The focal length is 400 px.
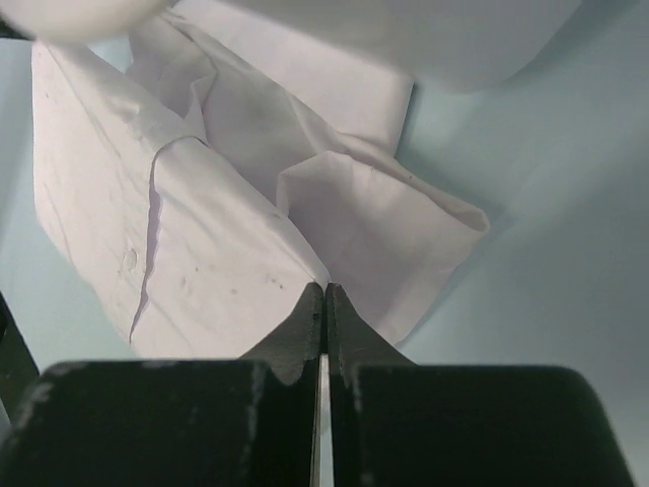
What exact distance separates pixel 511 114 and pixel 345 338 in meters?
0.150

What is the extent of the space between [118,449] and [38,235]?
514mm

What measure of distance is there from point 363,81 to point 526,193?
10.2 centimetres

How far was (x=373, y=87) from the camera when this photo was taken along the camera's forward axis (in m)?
0.212

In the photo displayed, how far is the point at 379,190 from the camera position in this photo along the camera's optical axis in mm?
203

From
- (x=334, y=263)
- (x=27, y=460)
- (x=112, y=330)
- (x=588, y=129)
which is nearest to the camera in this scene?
(x=27, y=460)

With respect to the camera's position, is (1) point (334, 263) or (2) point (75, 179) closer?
(1) point (334, 263)

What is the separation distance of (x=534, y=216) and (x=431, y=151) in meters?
0.060

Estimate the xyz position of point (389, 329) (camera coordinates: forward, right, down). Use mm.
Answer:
(207, 33, 46)

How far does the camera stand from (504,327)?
194 mm

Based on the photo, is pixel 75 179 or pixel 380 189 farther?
pixel 75 179

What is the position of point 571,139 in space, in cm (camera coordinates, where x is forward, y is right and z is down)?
(17.4, 10.9, -4.5)

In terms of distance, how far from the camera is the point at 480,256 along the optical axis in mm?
197

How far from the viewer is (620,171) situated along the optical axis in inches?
6.53

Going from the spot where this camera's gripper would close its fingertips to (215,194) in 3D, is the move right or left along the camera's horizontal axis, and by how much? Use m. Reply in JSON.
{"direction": "left", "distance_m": 0.058}

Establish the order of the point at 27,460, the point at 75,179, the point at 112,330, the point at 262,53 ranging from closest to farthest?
the point at 27,460
the point at 262,53
the point at 75,179
the point at 112,330

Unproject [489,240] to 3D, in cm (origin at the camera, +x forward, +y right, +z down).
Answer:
(19.5, 8.0, 0.0)

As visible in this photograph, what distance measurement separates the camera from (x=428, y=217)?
195 mm

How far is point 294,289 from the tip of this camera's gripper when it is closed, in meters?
0.033

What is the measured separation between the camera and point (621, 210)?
16.6cm

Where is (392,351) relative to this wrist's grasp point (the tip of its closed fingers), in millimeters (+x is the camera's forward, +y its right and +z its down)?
(-64, 16, 7)

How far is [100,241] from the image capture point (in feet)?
1.035

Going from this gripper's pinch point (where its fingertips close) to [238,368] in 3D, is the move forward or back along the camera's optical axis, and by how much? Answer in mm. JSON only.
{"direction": "back", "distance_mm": 115}

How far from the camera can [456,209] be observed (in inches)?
7.55

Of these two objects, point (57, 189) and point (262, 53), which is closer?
point (262, 53)

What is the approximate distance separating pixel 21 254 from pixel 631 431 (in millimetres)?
585

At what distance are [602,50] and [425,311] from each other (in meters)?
0.139
